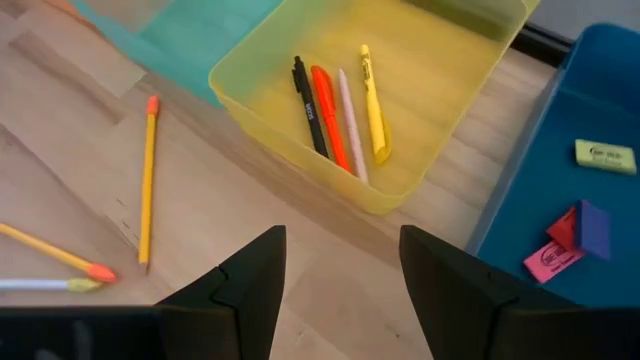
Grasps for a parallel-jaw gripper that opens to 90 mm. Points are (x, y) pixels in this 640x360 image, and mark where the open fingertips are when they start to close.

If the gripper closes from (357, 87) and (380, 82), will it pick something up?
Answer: Yes

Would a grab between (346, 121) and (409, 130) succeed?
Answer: No

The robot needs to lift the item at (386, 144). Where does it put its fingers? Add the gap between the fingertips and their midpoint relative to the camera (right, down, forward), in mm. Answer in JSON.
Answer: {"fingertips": [[360, 105], [384, 105]], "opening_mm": 24, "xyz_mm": [53, -75, 321]}

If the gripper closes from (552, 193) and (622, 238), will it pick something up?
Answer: Yes

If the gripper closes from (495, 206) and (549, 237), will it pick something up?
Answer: No

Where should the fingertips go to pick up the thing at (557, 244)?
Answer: [[532, 221], [607, 273]]

